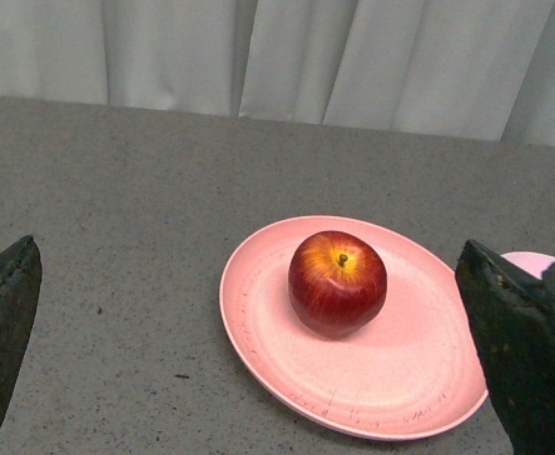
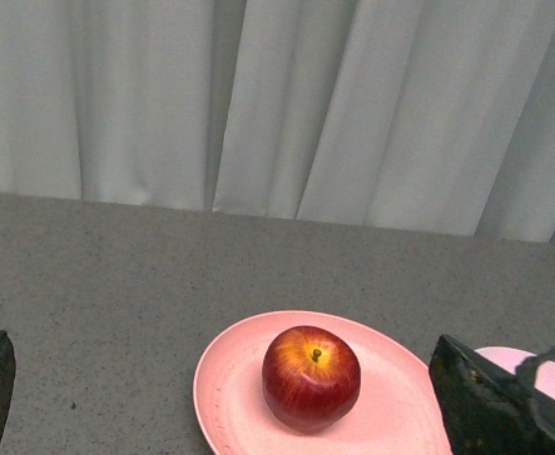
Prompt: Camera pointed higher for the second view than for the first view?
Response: Yes.

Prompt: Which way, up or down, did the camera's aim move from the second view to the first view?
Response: Down.

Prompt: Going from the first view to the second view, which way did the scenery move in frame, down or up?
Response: Down.

